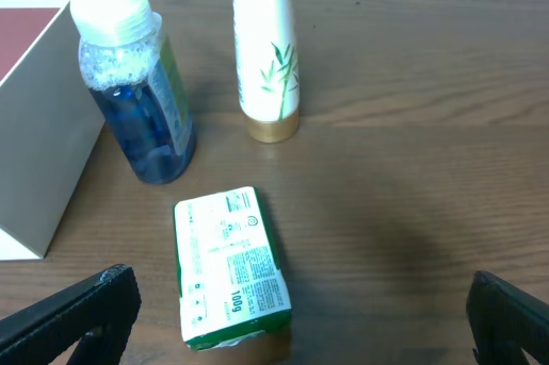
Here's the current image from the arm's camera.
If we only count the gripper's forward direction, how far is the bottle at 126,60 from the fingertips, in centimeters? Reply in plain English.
The forward distance from the fingertips along the approach axis to the bottle at 126,60 is 13.1 centimetres.

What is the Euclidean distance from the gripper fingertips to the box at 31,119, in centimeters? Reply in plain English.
Measured from the fingertips, the box at 31,119 is 21.1 centimetres away.

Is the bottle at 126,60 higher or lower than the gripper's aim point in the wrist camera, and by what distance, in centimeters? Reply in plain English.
In the gripper frame, the vertical correction needed to align with the bottle at 126,60 is 4.8 centimetres up.

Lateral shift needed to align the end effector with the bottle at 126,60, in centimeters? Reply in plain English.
The off-center distance of the bottle at 126,60 from the gripper centerline is 9.8 centimetres left.

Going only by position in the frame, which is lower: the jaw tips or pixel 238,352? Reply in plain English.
Pixel 238,352 is lower in the frame.

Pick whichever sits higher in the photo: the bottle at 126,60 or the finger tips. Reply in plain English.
In the photo, the bottle at 126,60 appears higher than the finger tips.

